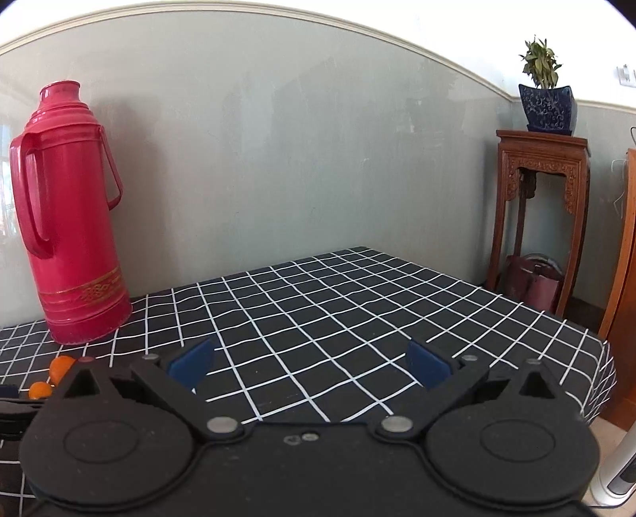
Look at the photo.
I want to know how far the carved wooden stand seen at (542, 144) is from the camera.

59.3 centimeters

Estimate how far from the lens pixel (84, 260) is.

29.5 centimeters

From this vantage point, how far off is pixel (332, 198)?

61.4 centimeters

